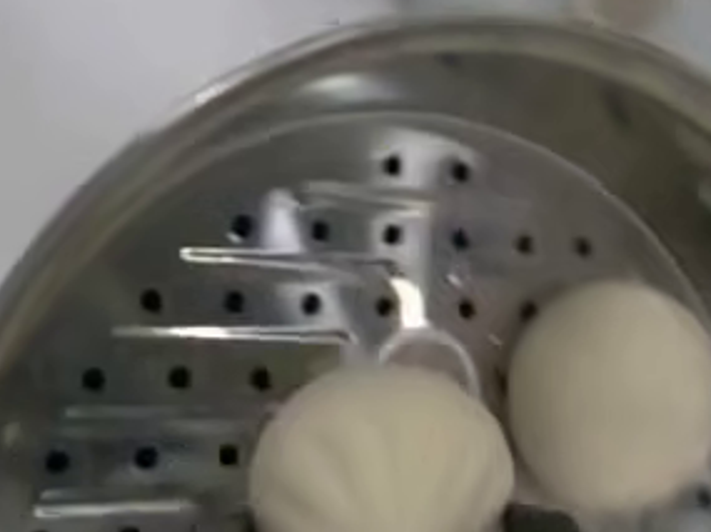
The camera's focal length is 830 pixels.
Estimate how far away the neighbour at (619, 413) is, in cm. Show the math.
Real size ~ 7.6 cm
Edge pixels: (587, 283), (643, 508)
Size in the image = sqrt((643 - 587)**2 + (508 - 283)**2) = 232 px
Distance from the camera = focal length * real size / size in the image = 830 * 7.6 / 232 = 27.2 cm
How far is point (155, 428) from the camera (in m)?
0.242
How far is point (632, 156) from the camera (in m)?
0.273
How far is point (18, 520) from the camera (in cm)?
22.5
